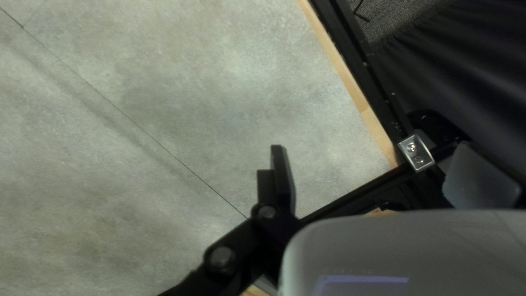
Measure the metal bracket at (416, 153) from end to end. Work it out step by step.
Real size ≈ 3.4 cm
Edges: (406, 137), (426, 168)
Apparent size = √((426 − 406)² + (168 − 137)²) = 37 px
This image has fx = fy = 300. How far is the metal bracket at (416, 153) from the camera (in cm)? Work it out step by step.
Depth = focal length × real size ÷ apparent size = 300 × 3.4 ÷ 37 = 27.6 cm
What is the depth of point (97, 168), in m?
0.28
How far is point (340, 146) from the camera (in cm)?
28.3
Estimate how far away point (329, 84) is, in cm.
24.6
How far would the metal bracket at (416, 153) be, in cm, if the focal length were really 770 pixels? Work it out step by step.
Depth = focal length × real size ÷ apparent size = 770 × 3.4 ÷ 37 = 70.8 cm
